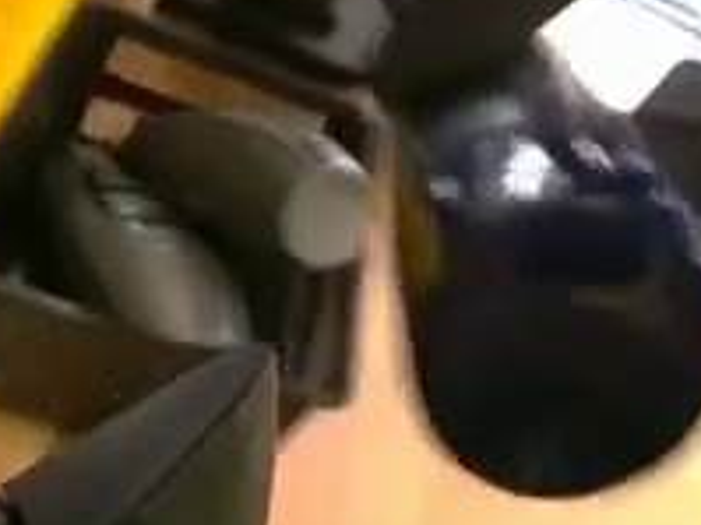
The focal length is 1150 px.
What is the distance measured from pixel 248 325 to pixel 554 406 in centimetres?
23.0

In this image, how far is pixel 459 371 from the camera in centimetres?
10.1

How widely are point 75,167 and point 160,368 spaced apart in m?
0.102

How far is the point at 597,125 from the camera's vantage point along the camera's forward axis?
4.51 inches

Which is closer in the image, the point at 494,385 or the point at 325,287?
the point at 494,385

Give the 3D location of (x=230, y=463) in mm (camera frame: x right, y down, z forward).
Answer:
(-9, 15, 91)

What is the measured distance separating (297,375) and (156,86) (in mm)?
146

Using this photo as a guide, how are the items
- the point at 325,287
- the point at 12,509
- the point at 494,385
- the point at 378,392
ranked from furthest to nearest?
1. the point at 378,392
2. the point at 325,287
3. the point at 494,385
4. the point at 12,509

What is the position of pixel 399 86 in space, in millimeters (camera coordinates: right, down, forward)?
(6, -20, 129)

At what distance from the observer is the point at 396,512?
1.131 ft

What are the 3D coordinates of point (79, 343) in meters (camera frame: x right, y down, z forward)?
(-0.064, 0.019, 0.284)

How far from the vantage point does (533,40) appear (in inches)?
5.08

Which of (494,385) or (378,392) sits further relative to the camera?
(378,392)

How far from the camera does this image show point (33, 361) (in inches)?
11.49

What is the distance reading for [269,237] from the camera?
1.074 feet

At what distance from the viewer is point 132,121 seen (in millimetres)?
406

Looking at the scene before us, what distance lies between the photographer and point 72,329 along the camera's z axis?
0.916 feet

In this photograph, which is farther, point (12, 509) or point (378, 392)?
point (378, 392)

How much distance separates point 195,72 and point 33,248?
0.321ft

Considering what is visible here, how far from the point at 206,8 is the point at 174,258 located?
8.02 inches

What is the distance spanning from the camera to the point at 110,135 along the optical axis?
0.400 m

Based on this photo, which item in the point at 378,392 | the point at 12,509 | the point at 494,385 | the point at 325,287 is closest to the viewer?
the point at 12,509
